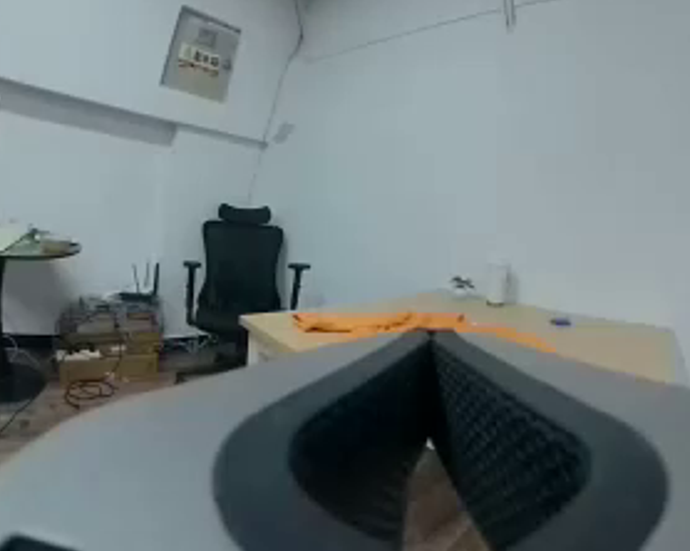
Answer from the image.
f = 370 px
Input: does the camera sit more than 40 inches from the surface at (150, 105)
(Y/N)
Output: Y
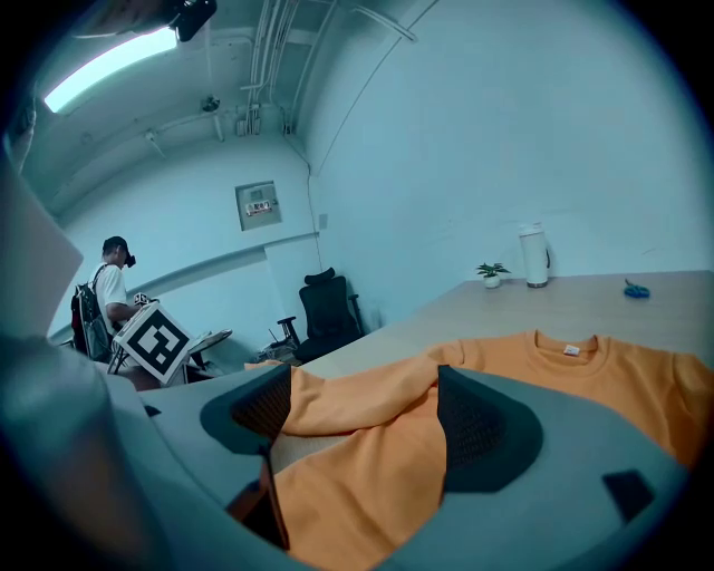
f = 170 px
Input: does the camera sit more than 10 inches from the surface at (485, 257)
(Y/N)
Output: Y
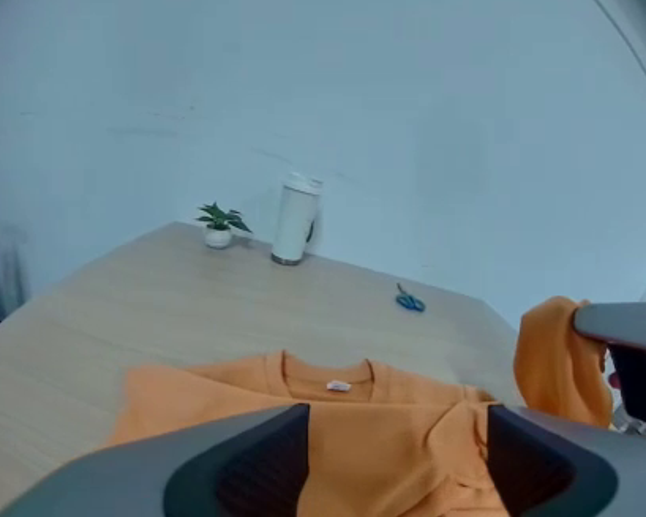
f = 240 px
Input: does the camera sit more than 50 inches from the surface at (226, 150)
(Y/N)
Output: N
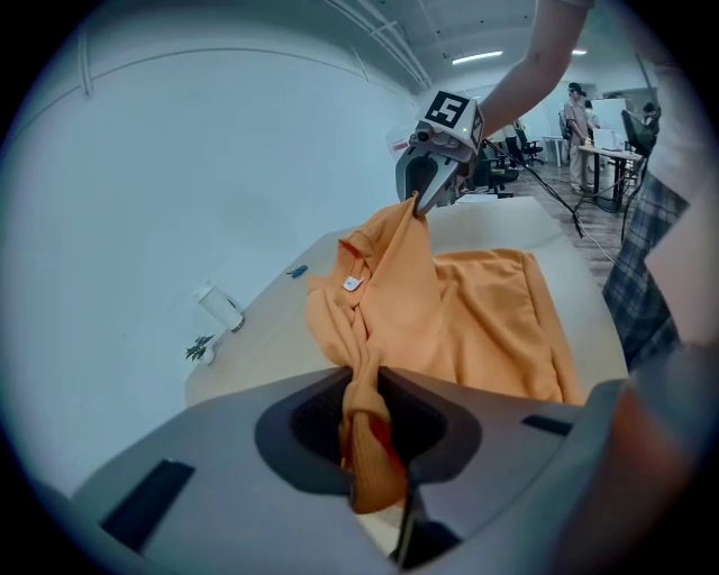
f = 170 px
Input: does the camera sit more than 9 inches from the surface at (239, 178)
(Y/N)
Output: Y
